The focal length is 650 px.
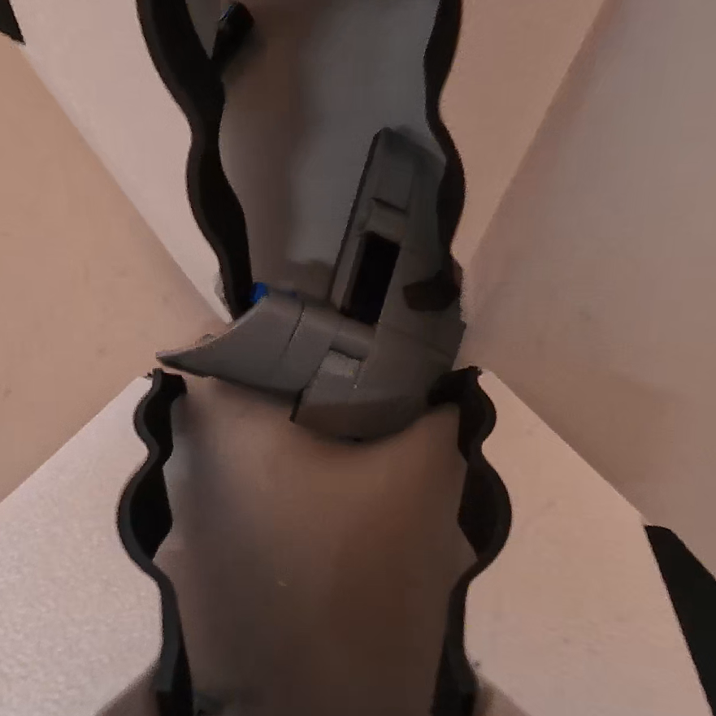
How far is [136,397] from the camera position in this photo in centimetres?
11.8

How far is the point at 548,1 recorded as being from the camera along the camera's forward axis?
90 mm

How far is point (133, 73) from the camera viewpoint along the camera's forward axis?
0.099 m

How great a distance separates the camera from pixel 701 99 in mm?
172

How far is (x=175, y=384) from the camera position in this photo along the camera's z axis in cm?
14.7
